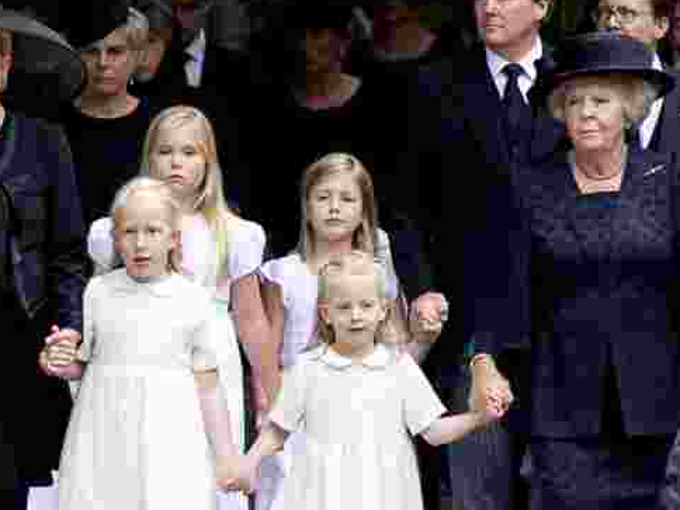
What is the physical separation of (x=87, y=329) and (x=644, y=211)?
174cm

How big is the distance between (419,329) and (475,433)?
1.27ft

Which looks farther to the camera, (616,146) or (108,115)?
(108,115)

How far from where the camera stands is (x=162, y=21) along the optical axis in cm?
2341

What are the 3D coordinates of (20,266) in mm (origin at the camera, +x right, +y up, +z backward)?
(-861, -30, -19046)

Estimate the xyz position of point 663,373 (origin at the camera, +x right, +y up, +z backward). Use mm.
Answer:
(822, -300, -17937)

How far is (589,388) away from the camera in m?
17.9

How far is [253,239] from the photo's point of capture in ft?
68.1

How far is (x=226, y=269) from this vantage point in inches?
814

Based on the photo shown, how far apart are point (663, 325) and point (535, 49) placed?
2.73m

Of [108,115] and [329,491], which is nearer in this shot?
[329,491]

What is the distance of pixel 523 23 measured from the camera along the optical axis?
20.4 metres

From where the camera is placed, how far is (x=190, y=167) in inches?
800

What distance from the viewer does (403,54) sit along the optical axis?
27041 millimetres

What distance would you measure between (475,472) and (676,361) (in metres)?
2.66

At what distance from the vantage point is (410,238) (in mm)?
21783

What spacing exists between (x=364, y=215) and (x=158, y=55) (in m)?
2.65

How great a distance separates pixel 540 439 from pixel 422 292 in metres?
3.58

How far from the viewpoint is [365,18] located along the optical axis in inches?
1332

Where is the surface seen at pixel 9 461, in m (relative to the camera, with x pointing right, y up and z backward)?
(-0.89, -0.56, -19.01)
